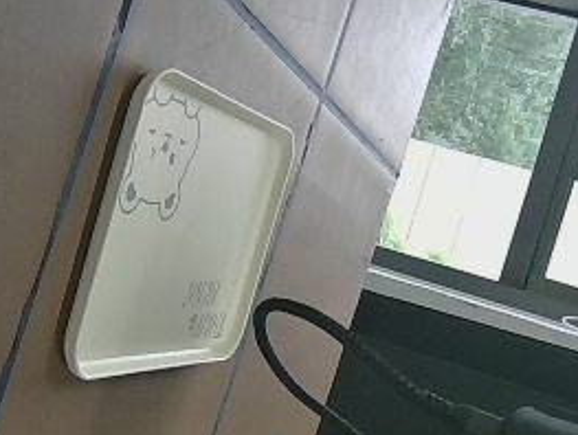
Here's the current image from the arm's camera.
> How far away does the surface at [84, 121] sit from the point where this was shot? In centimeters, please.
64.3 cm
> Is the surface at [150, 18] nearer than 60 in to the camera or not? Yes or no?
Yes
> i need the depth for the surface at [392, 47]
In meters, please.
1.212 m
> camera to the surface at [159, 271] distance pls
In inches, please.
31.1 in
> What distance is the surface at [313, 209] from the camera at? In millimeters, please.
1100 mm
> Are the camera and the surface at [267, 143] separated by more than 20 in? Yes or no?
Yes
